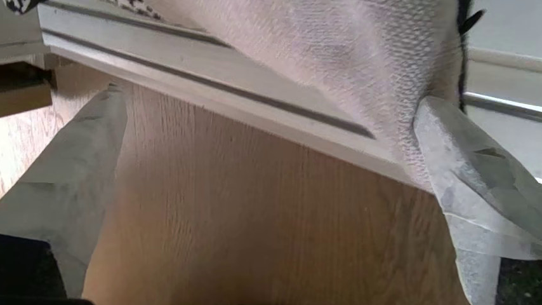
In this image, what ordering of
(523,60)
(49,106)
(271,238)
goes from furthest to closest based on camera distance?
(49,106) > (271,238) > (523,60)

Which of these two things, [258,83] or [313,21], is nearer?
[313,21]

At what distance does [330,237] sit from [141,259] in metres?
0.405

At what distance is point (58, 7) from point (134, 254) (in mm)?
435

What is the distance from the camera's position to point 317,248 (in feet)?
1.518

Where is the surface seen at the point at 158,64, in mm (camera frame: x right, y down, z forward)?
(-117, -92, 412)

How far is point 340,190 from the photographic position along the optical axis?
41.9 cm

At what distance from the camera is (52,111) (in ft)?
2.422

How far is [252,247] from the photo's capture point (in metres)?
0.525

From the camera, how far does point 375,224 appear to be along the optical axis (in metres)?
0.408

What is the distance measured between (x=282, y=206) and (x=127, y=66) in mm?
238

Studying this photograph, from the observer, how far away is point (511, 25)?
0.227 m

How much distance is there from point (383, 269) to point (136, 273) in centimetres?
49.2

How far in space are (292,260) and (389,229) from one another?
137 mm

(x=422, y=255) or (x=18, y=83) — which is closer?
(x=422, y=255)

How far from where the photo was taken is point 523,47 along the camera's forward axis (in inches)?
9.03

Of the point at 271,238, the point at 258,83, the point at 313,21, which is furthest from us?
the point at 271,238

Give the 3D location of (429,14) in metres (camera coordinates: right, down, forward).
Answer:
(0.048, -0.042, 0.125)

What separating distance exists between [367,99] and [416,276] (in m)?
0.299

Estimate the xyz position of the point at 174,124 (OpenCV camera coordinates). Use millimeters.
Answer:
(-131, -38, 539)

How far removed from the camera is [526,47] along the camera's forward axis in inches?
9.00

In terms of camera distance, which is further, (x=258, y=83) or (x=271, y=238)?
(x=271, y=238)

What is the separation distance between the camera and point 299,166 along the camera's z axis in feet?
1.439
